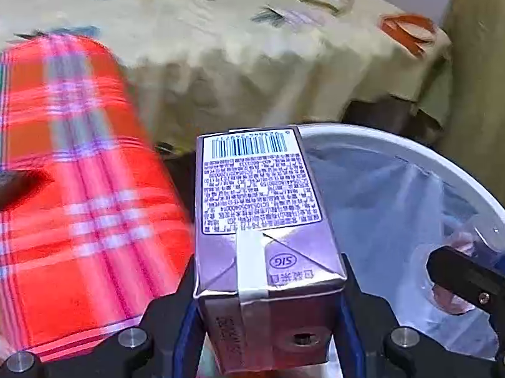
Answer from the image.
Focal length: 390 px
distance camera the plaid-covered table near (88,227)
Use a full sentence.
The scene depth at the plaid-covered table is 199 millimeters.
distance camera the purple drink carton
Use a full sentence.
The scene depth at the purple drink carton is 98 millimeters.
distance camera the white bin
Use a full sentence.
The scene depth at the white bin is 332 millimeters.
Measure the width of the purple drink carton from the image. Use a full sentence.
The physical width of the purple drink carton comes out to 35 millimeters.
